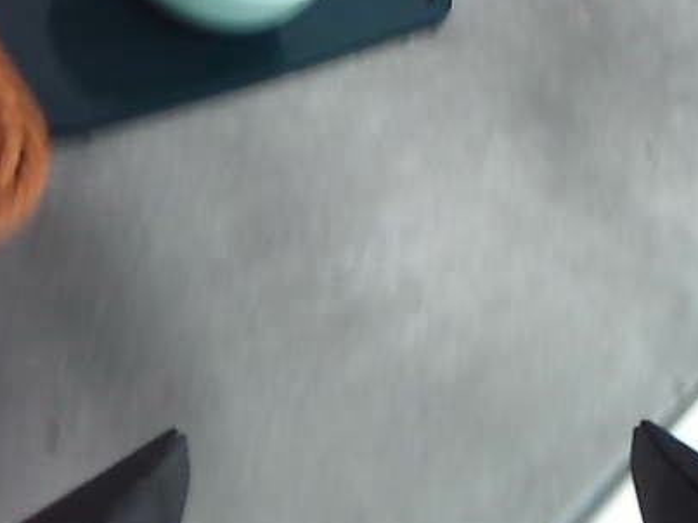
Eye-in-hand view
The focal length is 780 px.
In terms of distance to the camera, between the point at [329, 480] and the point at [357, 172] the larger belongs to the point at [357, 172].
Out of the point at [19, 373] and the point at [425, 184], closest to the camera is the point at [19, 373].
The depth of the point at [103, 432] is 0.302 metres.
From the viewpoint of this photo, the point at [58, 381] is 0.303 metres away.
